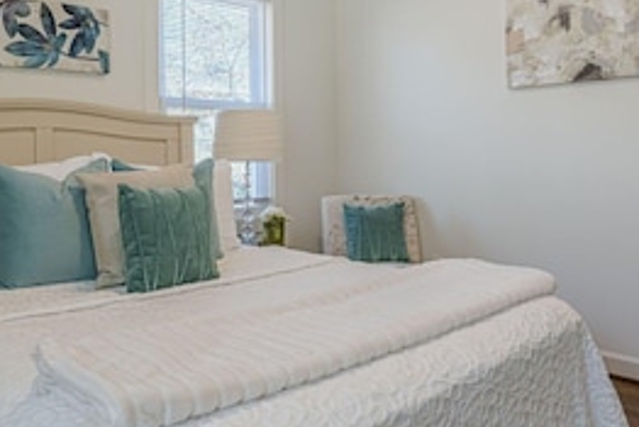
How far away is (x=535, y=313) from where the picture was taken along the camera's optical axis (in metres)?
1.82

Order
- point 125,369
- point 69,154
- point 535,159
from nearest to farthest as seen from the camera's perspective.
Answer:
point 125,369
point 69,154
point 535,159

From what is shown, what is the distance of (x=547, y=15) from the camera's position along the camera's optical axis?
329 centimetres

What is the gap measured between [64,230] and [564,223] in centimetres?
250

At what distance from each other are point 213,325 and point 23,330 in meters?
0.49

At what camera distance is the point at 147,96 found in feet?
10.6

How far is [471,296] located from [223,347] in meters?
0.76

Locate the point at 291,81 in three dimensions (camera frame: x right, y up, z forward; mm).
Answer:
(-196, 862, 4015)

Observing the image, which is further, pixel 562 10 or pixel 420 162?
pixel 420 162

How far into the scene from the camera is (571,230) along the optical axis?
3395 millimetres

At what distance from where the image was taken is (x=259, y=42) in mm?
3849

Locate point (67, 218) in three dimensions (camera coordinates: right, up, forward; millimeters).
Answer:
(-852, -9, 2075)

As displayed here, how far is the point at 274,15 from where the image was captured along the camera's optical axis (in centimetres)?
384

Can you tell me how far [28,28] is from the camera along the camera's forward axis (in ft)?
8.85

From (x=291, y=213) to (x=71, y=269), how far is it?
2112 millimetres

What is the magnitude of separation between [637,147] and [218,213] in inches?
79.8

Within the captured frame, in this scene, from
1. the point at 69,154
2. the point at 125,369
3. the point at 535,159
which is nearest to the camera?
the point at 125,369

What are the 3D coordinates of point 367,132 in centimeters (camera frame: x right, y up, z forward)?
(29, 55, 419)

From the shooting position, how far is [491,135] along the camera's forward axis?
11.9 ft

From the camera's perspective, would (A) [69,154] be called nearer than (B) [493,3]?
Yes

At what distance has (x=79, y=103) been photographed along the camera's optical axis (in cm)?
286

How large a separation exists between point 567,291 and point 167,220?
7.47 feet

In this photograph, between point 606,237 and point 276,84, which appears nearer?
point 606,237
